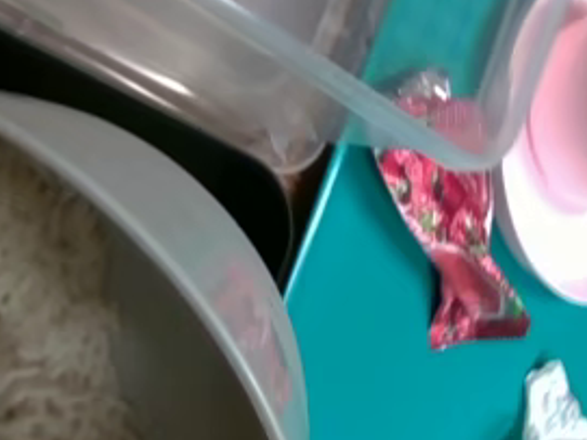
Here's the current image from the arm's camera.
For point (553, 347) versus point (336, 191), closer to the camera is point (336, 191).
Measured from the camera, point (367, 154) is thirty-one centimetres away.
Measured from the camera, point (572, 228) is thirty-eight centimetres away.
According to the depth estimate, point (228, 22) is fifteen centimetres from the camera.
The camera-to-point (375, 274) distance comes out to thirty-two centimetres.
